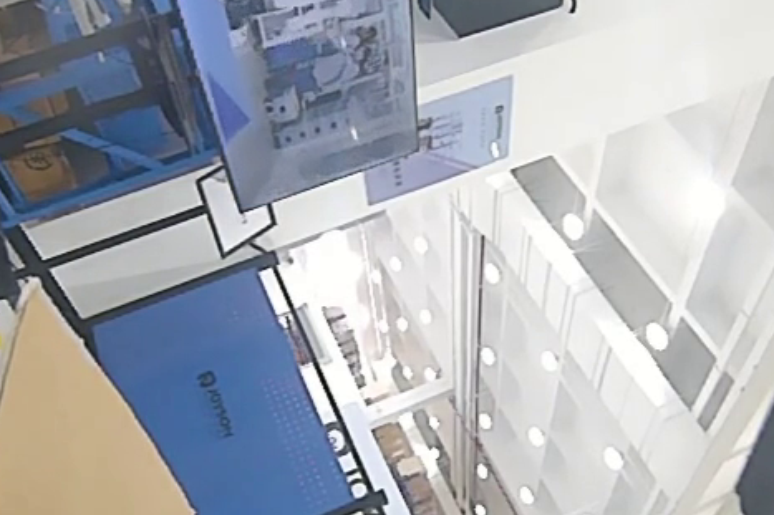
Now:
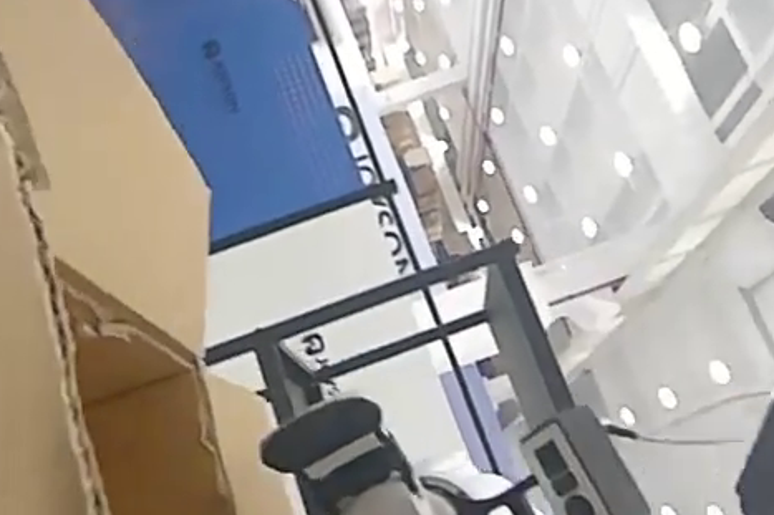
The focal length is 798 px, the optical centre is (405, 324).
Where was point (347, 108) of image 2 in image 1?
[335, 424]
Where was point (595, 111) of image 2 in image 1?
[579, 410]
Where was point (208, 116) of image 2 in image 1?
[204, 441]
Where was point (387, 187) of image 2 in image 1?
[377, 498]
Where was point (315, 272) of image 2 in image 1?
out of view
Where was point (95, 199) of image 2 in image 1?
out of view
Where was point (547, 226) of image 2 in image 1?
out of view
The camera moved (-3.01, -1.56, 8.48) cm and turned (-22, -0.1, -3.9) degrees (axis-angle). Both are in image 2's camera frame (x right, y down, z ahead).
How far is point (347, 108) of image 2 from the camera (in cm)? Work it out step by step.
In image 1: (335, 424)
Lens distortion: small
Corrected for the turn = (335, 424) rotated by (22, 0.1, 3.9) degrees = (338, 107)
Parallax in x = 338 - 347 = -9 px, too small to triangulate
Depth by eye ≈ 339.8 cm
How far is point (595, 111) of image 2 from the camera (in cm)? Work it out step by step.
In image 1: (579, 410)
Lens distortion: small
Corrected for the turn = (579, 410) rotated by (22, 0.1, 3.9) degrees = (590, 110)
Parallax in x = 590 - 595 = -5 px, too small to triangulate
Depth by eye ≈ 678.0 cm
